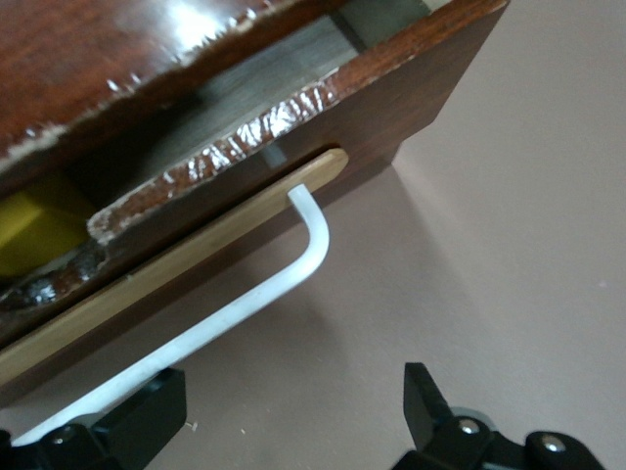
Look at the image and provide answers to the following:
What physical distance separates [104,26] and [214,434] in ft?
0.867

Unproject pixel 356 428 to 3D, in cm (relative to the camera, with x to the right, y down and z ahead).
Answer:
(2.9, 13.6, 27.1)

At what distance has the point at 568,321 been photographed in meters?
0.282

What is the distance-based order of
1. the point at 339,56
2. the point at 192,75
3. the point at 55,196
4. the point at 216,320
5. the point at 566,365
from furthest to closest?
the point at 566,365, the point at 339,56, the point at 216,320, the point at 55,196, the point at 192,75

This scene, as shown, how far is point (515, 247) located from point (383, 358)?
0.441 ft

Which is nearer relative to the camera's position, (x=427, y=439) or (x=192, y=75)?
(x=192, y=75)

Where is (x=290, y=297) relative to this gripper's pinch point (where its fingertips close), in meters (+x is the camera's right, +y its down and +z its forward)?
(-0.009, -0.018, 0.125)

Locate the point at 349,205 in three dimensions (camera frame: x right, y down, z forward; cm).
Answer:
(2.7, -2.7, 30.2)

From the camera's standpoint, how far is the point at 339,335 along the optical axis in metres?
0.283

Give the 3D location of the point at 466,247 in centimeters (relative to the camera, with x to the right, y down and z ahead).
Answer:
(11.7, 0.6, 29.4)

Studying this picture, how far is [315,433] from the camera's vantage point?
0.271 meters

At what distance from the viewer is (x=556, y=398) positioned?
0.894ft

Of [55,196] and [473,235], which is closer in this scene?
[55,196]

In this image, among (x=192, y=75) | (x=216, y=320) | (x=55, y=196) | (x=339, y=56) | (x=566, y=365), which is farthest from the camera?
(x=566, y=365)

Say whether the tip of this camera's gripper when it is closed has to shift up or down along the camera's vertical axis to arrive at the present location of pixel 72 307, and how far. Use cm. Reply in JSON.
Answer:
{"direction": "up", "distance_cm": 3.6}

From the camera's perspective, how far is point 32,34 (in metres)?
0.092

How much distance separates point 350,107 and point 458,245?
0.194 m

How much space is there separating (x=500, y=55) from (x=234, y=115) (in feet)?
0.814

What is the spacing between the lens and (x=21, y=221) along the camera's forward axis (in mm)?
104

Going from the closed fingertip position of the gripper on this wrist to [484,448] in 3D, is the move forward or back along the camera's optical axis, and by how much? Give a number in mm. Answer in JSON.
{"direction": "back", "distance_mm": 67}

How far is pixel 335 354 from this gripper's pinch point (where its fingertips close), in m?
0.121

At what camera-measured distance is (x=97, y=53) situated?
9.1 cm

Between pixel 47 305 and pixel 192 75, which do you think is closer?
pixel 192 75

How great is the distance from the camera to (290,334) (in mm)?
284

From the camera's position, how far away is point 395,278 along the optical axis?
0.291 meters

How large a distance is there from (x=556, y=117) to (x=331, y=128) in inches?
10.36

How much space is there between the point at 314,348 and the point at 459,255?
132 mm
